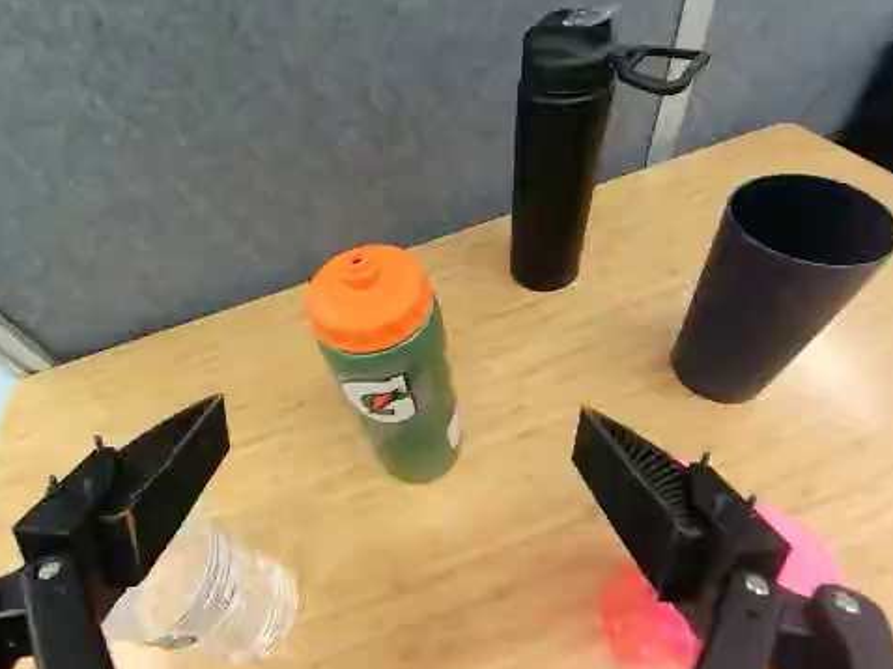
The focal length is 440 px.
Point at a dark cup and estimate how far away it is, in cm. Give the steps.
Pixel: (776, 296)
Edge pixels: (717, 232), (821, 331)
Apparent span = sqrt((821 - 717)**2 + (331 - 232)**2) = 144 px
Physical span ~ 9.3 cm
Distance from the camera = focal length * physical span / apparent span = 440 * 9.3 / 144 = 28.4 cm
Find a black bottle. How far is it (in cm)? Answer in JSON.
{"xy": [555, 156], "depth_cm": 36.0}
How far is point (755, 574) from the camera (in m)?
0.106
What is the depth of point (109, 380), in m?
0.499
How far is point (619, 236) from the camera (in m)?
0.513
